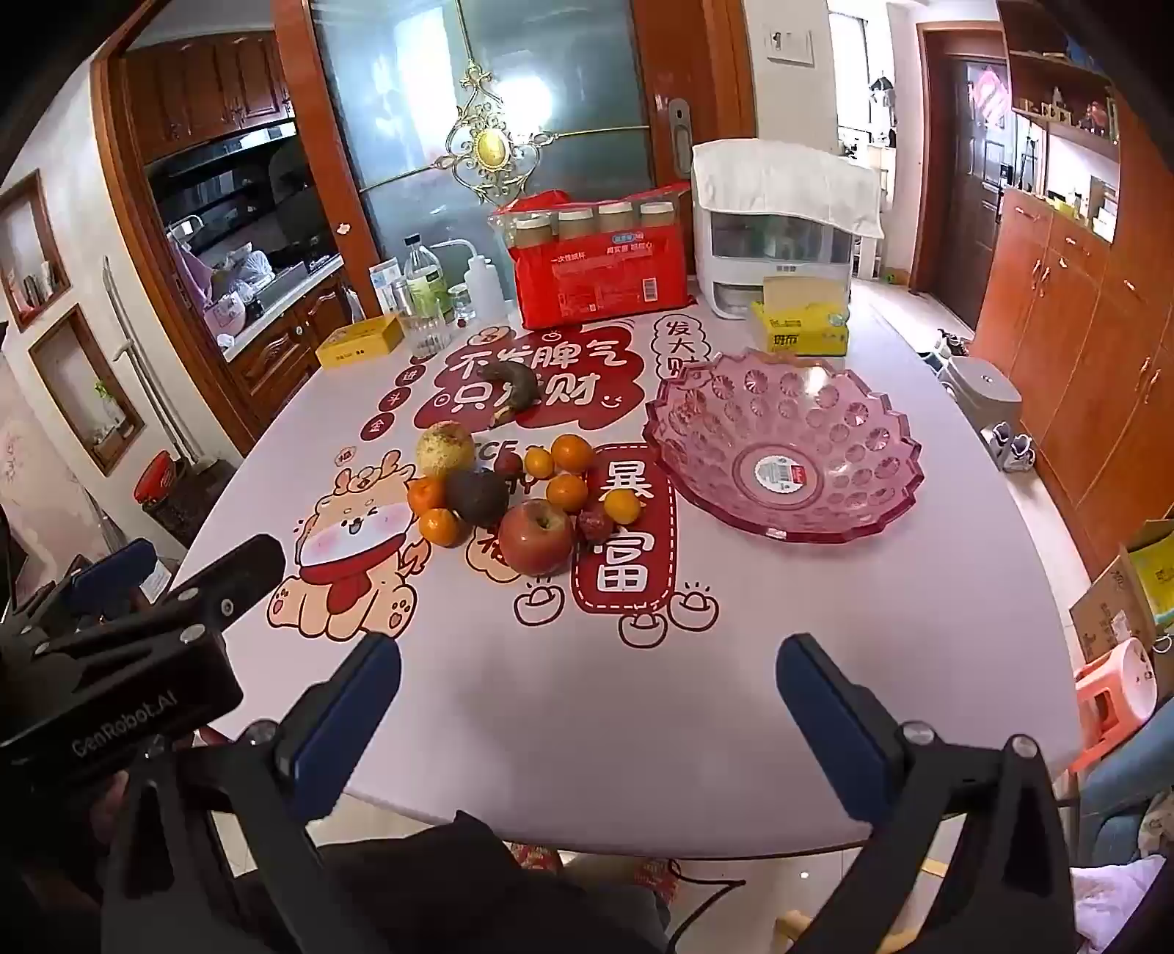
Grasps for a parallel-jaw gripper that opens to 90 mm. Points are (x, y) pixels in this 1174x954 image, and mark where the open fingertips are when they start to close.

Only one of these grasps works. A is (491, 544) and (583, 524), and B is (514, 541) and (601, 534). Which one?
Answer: A

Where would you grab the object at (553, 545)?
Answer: [[493, 561], [583, 527]]

